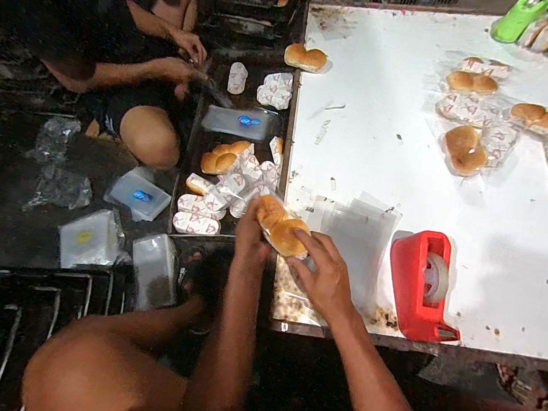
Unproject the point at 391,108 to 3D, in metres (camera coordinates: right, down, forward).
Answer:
(0.368, -0.302, 0.725)

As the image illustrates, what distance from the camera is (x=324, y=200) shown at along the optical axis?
0.601 meters

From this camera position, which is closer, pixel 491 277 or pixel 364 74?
pixel 491 277

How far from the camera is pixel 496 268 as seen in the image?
53.8 cm

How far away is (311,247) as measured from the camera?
1.230 ft

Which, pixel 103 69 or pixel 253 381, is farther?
pixel 103 69

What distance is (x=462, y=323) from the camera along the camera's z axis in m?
0.492

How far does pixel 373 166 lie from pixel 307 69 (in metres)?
0.409

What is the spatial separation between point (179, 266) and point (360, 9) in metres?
1.244

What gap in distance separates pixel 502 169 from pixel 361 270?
0.504m

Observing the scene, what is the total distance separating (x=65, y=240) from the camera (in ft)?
2.759

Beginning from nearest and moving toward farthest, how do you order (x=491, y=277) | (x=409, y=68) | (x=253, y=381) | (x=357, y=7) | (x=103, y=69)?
(x=253, y=381), (x=491, y=277), (x=103, y=69), (x=409, y=68), (x=357, y=7)

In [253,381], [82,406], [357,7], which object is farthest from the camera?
[357,7]

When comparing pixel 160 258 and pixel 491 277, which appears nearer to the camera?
pixel 491 277

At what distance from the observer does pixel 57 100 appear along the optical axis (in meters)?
0.820

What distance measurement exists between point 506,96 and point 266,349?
108.1 centimetres

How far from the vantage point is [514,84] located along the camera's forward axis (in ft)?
2.588

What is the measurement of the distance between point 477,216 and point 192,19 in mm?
1184

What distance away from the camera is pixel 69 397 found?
27.0 cm

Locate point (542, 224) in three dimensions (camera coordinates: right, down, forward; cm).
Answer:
(68.5, 4.8, 59.1)

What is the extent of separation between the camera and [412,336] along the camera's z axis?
0.462 metres

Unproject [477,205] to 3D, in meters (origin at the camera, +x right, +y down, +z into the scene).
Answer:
(0.523, -0.001, 0.597)

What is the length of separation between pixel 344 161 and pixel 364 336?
1.440ft
